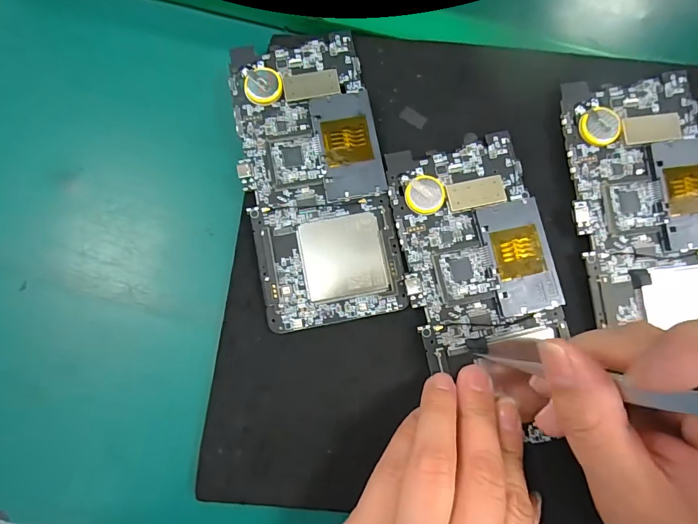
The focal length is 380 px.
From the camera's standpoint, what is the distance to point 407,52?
218 millimetres

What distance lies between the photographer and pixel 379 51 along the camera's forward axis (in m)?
0.22

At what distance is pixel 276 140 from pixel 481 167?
0.11 metres

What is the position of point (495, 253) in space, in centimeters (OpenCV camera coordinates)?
(7.5, -0.4, 19.4)

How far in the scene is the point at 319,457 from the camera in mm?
184

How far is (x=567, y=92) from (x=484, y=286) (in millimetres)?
115

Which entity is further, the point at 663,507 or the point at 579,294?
the point at 579,294

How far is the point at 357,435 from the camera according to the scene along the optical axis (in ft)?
0.61

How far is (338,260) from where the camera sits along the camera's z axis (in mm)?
196

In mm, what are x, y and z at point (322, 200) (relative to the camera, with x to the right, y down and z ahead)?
(-14, -32, 201)

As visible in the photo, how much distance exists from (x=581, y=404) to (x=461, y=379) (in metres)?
0.06

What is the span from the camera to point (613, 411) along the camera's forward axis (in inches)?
5.08

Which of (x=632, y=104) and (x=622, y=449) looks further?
(x=632, y=104)

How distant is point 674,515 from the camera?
0.12 meters

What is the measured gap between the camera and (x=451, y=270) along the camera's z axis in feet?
0.64

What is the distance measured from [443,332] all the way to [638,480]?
0.293ft

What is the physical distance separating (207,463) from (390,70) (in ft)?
0.74

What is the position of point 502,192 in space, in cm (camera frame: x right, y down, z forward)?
(8.0, -3.6, 19.9)

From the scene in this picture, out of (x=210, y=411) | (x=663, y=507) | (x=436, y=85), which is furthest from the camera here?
(x=436, y=85)

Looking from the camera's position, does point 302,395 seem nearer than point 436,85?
Yes

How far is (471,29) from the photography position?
0.22 metres

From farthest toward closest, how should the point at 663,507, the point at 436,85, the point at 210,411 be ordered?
the point at 436,85 → the point at 210,411 → the point at 663,507

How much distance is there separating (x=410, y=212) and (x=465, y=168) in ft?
0.12
